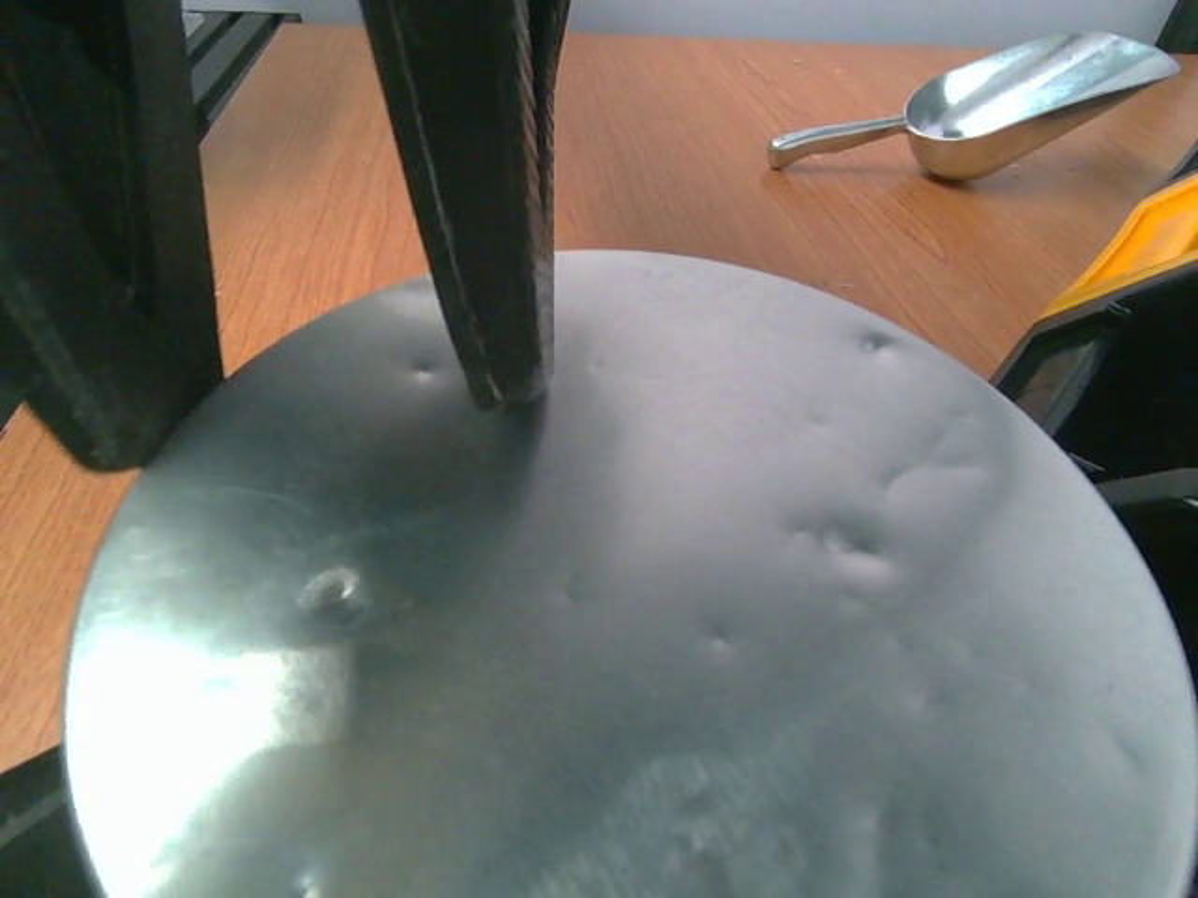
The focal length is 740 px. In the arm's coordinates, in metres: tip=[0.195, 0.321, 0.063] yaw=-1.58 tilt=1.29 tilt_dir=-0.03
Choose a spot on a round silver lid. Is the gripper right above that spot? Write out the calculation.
Round silver lid: pixel (768, 616)
Where the gripper would land: (608, 707)
Gap right in the image ≈ 0.009 m
Gap up in the image ≈ -0.016 m, ignoring height (the point only appears above the landing spot because of the viewpoint)
Image right, in the arm's axes = (cos(yaw), sin(yaw)) = (cos(-1.58), sin(-1.58)) = (-0.009, -1.000)
Image up, in the arm's axes = (-sin(yaw), cos(yaw)) = (1.000, -0.009)
Move = gap right × image right + gap up × image up = 0.009 × (-0.009, -1.000) + (-0.016) × (1.000, -0.009) = (-0.016, -0.009) m
New position = tip + move = (0.195, 0.321) + (-0.016, -0.009) = (0.179, 0.312) m
Length of the move = √((-0.016)² + (-0.009)²) = 0.018 m
Lined up (within 0.02 m)? 0.018 < 0.02, so yes
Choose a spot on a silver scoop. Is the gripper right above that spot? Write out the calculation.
Silver scoop: pixel (993, 111)
Where the gripper would land: (608, 707)
Gap right in the image ≈ 0.182 m
Gap up in the image ≈ 0.320 m
Image right, in the arm's axes = (cos(yaw), sin(yaw)) = (cos(-1.58), sin(-1.58)) = (-0.009, -1.000)
Image up, in the arm's axes = (-sin(yaw), cos(yaw)) = (1.000, -0.009)
Move = gap right × image right + gap up × image up = 0.182 × (-0.009, -1.000) + 0.320 × (1.000, -0.009) = (0.318, -0.185) m
New position = tip + move = (0.195, 0.321) + (0.318, -0.185) = (0.513, 0.136) m
Length of the move = √(0.318² + (-0.185)²) = 0.368 m
Lined up (within 0.02 m)? 0.368 ≥ 0.02, so no
